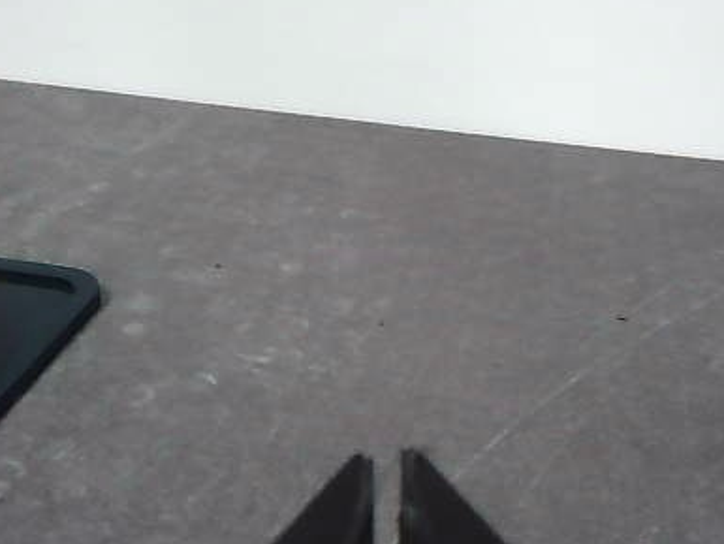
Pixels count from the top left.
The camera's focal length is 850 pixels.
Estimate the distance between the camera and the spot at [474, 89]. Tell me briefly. 71.1cm, roughly.
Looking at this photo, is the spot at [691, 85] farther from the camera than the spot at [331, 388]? Yes
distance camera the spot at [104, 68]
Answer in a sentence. I'd estimate 76.0cm.
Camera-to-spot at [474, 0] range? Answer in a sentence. That's 68.0cm.
